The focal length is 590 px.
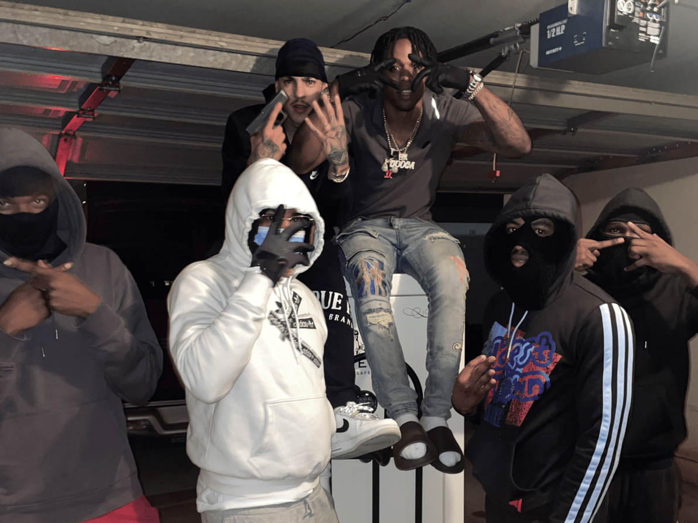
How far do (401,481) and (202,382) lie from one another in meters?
1.49

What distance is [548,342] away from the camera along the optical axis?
7.33 ft

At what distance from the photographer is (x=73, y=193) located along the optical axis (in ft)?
6.57

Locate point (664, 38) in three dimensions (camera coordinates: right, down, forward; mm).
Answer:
(1552, -1099, 2928)

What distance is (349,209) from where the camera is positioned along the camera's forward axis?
2.49 m

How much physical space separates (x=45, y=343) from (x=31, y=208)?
439 millimetres

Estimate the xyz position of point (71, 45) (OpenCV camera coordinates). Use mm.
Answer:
(-1023, -796, 2189)

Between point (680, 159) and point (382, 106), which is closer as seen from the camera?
point (382, 106)

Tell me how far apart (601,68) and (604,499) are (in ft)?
6.75

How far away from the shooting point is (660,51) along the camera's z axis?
2.93 metres

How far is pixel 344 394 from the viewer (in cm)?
230

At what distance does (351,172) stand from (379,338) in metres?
0.71

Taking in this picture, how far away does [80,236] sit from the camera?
1.99 m

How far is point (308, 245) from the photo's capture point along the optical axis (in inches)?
73.2

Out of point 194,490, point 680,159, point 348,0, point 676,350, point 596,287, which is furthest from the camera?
point 680,159

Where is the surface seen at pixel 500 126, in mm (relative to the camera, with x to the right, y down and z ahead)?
(668, -593, 2613)

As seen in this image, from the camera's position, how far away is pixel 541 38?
9.68 ft

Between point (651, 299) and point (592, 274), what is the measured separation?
0.29 m

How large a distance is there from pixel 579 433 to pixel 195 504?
313cm

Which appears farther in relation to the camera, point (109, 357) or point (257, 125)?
point (257, 125)

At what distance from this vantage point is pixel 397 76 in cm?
257

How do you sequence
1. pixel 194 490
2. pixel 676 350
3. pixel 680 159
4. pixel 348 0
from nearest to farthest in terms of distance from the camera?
pixel 676 350
pixel 348 0
pixel 194 490
pixel 680 159

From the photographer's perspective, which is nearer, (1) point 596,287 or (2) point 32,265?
(2) point 32,265
